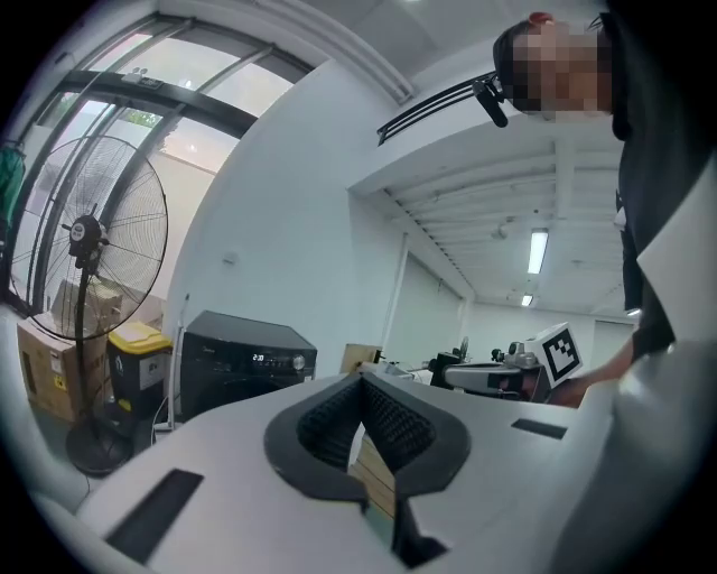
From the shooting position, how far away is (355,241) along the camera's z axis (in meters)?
1.929

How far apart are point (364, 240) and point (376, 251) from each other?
0.256m

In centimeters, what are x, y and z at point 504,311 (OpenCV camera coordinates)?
(489.6, 70.8, 451.9)

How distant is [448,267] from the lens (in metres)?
3.590

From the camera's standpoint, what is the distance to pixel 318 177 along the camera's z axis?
5.085 ft

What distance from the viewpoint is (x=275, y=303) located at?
54.73 inches

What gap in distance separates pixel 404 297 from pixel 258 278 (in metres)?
2.378

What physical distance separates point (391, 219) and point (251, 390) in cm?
237.9

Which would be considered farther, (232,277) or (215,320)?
(232,277)

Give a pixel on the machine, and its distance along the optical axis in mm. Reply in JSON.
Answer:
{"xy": [242, 363], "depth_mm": 581}

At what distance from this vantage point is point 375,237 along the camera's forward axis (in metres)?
2.145

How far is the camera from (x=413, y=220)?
8.298 ft

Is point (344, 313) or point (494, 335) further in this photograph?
point (494, 335)

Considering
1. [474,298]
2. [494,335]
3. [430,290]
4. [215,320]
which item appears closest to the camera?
[215,320]

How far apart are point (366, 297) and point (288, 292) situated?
992 mm

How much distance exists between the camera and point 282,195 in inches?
52.90

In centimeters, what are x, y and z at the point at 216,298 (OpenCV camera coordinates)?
(-108.0, 6.9, 107.8)

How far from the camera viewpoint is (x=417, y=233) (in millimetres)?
2632
